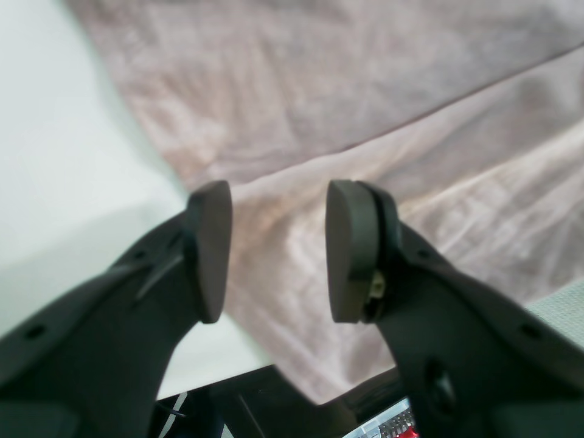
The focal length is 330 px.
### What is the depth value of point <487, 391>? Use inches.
2.4 in or so.

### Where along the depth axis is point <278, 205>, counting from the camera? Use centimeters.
Approximately 14.8 cm.

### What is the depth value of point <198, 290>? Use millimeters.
About 91 mm.

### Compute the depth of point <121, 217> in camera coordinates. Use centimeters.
It's roughly 15.4 cm from the lens.

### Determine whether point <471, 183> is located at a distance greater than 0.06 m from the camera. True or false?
true

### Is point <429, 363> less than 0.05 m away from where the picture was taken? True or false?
false

